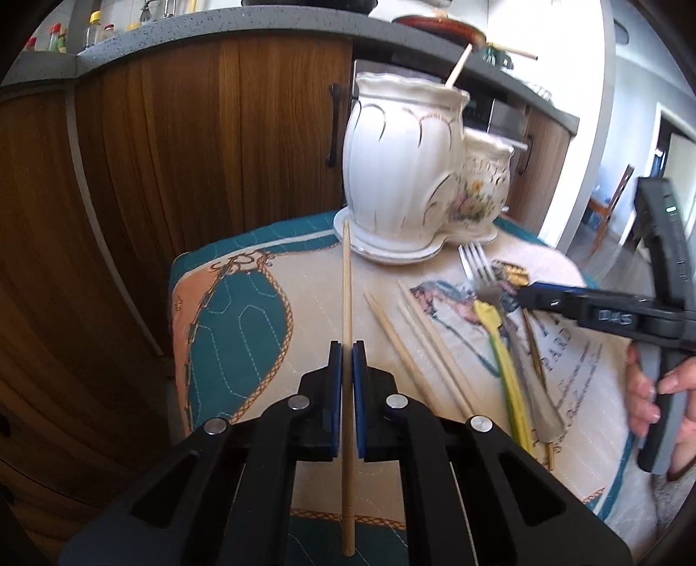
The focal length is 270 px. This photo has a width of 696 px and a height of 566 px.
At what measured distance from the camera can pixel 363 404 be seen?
7.6cm

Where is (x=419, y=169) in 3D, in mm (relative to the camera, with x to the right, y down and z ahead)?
(48, -76, 158)

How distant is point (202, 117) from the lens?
304 mm

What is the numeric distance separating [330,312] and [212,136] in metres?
0.349

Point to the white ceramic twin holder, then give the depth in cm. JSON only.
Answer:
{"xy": [404, 173], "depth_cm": 16.1}

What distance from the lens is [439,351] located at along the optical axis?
0.540 feet

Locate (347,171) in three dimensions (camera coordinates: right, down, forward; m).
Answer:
(0.002, -0.085, 0.188)

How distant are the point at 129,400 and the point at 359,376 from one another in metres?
0.461

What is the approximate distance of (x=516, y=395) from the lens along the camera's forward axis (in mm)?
130

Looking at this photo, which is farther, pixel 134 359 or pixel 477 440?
pixel 134 359

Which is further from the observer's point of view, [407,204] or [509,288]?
[509,288]

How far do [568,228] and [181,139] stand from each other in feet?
4.732

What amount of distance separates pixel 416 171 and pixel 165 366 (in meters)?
0.676

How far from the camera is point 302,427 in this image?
2.72 inches

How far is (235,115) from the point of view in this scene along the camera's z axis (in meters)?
0.326

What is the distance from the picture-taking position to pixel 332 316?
181 millimetres

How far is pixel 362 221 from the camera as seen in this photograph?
0.683ft

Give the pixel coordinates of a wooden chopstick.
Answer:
(346, 278)

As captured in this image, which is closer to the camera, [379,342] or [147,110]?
[379,342]
